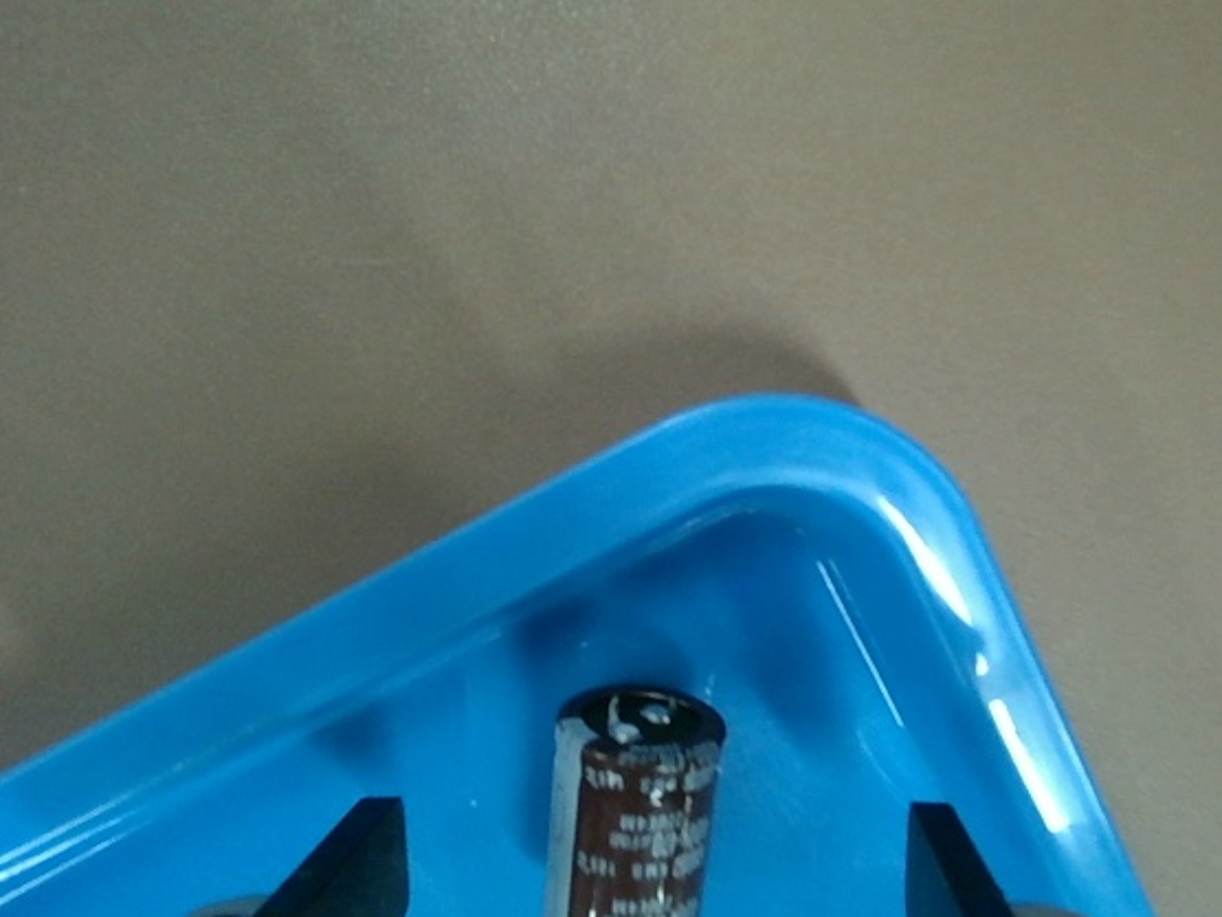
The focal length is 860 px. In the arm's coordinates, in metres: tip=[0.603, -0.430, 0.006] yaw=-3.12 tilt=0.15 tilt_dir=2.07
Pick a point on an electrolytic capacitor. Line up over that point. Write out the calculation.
Electrolytic capacitor: pixel (640, 838)
Where the gripper would land: (656, 848)
Gap right in the picture: about -0.003 m
Gap up in the picture: about 0.016 m
Picture right, in the arm's axes = (cos(yaw), sin(yaw)) = (cos(-3.12), sin(-3.12)) = (-1.000, -0.022)
Picture up, in the arm's axes = (-sin(yaw), cos(yaw)) = (0.022, -1.000)
Move = gap right * picture right + gap up * picture up = -0.003 * (-1.000, -0.022) + 0.016 * (0.022, -1.000) = (0.003, -0.016) m
Target = tip + move = (0.603, -0.430) + (0.003, -0.016) = (0.606, -0.446) m
Distance to move = sqrt(0.003^2 + (-0.016)^2) = 0.016 m
Lined up before moving (within 0.02 m)? 0.016 < 0.02, so yes
